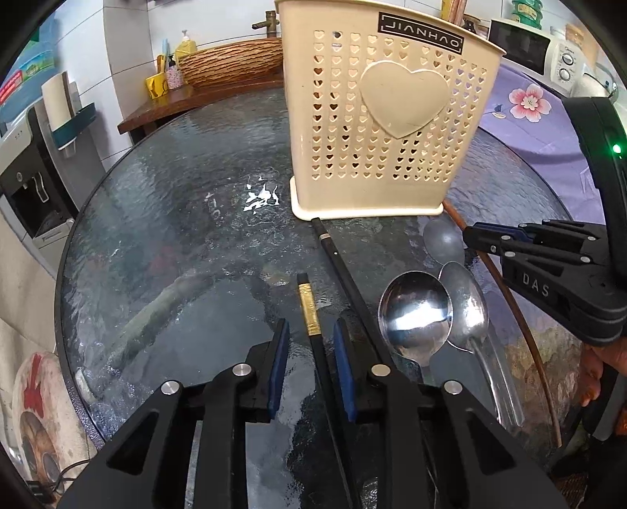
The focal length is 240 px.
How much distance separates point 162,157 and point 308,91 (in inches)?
10.91

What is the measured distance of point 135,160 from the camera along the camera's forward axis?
10.93 inches

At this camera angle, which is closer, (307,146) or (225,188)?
(307,146)

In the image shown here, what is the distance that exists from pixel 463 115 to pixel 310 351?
0.177m

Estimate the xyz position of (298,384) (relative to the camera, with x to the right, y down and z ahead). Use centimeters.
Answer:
(-0.8, 6.3, 11.4)

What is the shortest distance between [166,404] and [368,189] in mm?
170

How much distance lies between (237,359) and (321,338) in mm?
48

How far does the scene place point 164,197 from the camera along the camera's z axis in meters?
0.209

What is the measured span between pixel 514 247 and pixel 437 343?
0.076 m

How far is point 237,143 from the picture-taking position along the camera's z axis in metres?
0.277

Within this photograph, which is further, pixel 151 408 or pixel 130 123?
pixel 130 123

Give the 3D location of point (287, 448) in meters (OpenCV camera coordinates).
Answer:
(-0.013, 0.092, 0.093)

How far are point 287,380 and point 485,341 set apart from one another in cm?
12.8

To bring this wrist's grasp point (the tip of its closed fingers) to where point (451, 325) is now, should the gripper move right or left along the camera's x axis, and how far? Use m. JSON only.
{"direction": "right", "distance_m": 0.080}

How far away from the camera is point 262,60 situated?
0.521 metres

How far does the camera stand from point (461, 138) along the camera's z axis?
0.129m

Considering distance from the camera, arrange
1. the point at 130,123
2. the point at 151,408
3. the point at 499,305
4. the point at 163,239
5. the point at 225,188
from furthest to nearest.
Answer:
1. the point at 130,123
2. the point at 225,188
3. the point at 163,239
4. the point at 499,305
5. the point at 151,408

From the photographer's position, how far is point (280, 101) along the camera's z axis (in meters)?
0.402

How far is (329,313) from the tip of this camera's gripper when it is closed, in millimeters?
14

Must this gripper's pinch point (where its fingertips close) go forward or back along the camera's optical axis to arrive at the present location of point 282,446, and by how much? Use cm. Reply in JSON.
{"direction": "back", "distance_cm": 3.7}

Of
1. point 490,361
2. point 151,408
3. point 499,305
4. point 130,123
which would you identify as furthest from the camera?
point 130,123

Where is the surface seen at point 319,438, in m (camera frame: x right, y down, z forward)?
(0.003, 0.087, 0.097)

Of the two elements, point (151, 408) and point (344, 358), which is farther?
point (344, 358)

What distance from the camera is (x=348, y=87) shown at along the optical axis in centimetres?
10.1

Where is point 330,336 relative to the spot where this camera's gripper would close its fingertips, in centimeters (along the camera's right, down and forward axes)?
(1.0, 0.6, 0.0)

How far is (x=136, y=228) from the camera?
0.184 meters

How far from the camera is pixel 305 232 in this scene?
0.177 m
